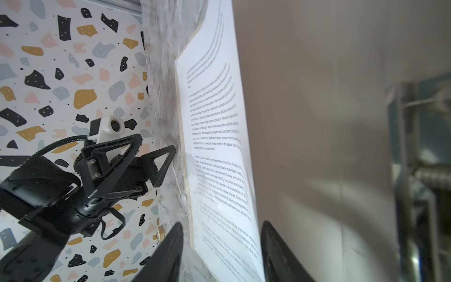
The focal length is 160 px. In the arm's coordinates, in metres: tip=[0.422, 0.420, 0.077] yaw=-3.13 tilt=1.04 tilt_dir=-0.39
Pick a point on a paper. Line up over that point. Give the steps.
Paper: pixel (215, 139)
Spot straight below the gripper: (275, 205)
Gap right in the picture ≈ -0.082 m
Gap up in the picture ≈ 0.040 m
Picture right, in the arm's axes = (cos(yaw), sin(yaw)) = (cos(-3.13), sin(-3.13)) = (-1.000, -0.012)
Picture up, in the arm's axes = (-sin(yaw), cos(yaw)) = (0.012, -1.000)
Move = gap right × picture right + gap up × picture up = -0.082 × (-1.000, -0.012) + 0.040 × (0.012, -1.000) = (0.082, -0.039) m
Goal = tip + move = (0.422, 0.420) + (0.082, -0.039) = (0.504, 0.381) m
Length of the move = √(0.082² + (-0.039)²) = 0.091 m
Lined up to begin with (within 0.02 m)? 0.091 ≥ 0.02, so no
